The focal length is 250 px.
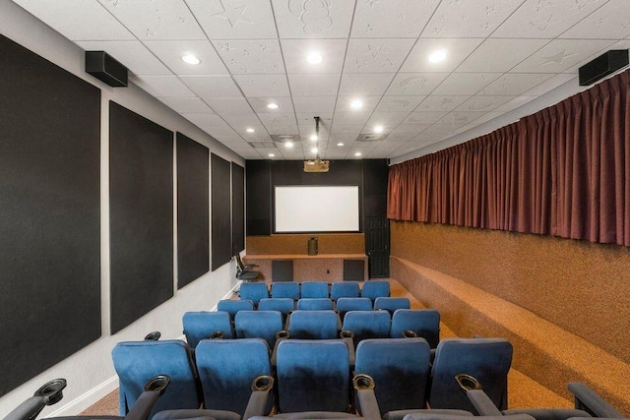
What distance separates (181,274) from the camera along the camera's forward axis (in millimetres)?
3996

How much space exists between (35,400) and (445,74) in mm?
3906

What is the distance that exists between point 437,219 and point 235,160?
5.39 meters

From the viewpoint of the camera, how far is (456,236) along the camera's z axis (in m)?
4.94

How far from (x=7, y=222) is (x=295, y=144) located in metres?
4.56

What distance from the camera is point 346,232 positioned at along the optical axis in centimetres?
788

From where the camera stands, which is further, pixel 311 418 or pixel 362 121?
pixel 362 121

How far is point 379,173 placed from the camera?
784 cm

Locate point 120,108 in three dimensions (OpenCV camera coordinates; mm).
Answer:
(-2170, -1132, 2746)

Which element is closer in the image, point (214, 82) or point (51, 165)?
point (51, 165)

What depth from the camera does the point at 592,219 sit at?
249 centimetres

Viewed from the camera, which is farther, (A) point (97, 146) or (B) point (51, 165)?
(A) point (97, 146)

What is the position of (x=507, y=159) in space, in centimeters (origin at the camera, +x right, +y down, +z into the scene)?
(289, -75, 369)

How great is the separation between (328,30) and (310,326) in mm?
2757

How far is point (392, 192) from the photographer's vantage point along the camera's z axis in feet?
24.2

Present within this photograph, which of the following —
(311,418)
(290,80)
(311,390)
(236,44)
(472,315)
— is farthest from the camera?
(472,315)

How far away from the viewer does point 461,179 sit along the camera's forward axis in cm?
479

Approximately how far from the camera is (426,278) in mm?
5172

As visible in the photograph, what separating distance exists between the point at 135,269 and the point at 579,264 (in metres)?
5.06

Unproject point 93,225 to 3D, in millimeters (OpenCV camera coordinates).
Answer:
(-2178, 155, 2414)

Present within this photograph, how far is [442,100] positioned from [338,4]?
2.21m

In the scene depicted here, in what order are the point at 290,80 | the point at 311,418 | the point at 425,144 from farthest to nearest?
the point at 425,144 → the point at 290,80 → the point at 311,418

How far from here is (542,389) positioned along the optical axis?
2.45 metres
